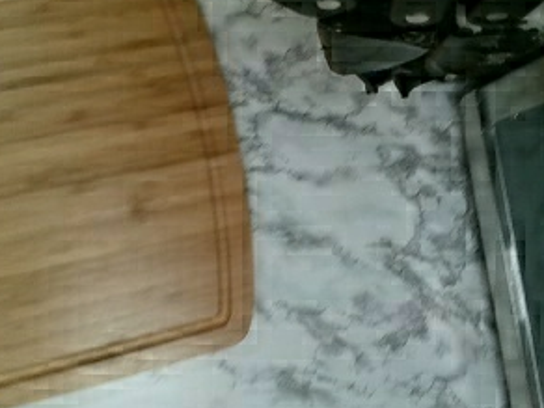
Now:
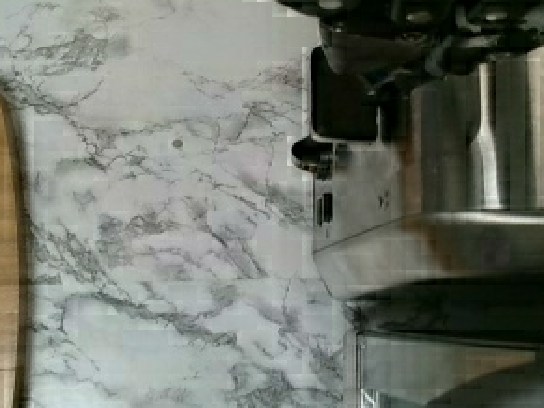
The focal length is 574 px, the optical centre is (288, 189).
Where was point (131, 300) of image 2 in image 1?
[299, 111]
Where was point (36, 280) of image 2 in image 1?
[232, 105]
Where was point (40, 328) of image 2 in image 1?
[243, 139]
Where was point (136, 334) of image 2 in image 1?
[308, 134]
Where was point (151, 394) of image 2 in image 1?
[326, 174]
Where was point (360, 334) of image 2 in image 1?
[479, 92]
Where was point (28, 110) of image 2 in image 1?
out of view
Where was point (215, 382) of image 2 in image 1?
[367, 161]
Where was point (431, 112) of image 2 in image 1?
out of view
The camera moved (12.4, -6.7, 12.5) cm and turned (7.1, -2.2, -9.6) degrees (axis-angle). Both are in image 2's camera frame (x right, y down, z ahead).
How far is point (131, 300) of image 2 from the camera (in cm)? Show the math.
In image 1: (299, 111)
Lens distortion: small
Without the rotation = (299, 111) rotated by (-7.1, 2.2, 9.6) degrees = (328, 187)
Shift in x = 328 - 131 = 197 px
Pixels from centre = 328 - 288 = 40 px
Depth = (focal length * move right - pixels from centre * move ahead) / shift = (574 * 12.4 - 40 * 12.5) / 197 = (7117.6 - 500) / 197 = 6617.6 / 197 = 33.6 cm
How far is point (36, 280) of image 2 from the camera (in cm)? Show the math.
In image 1: (232, 105)
Lens distortion: small
Without the rotation = (232, 105) rotated by (-7.1, 2.2, 9.6) degrees = (263, 170)
Shift in x = 263 - 36 = 227 px
Pixels from centre = 263 - 288 = -25 px
Depth = (focal length * move right - pixels from centre * move ahead) / shift = (574 * 12.4 - (-25) * 12.5) / 227 = (7117.6 - (-312.5)) / 227 = 7430.1 / 227 = 32.7 cm
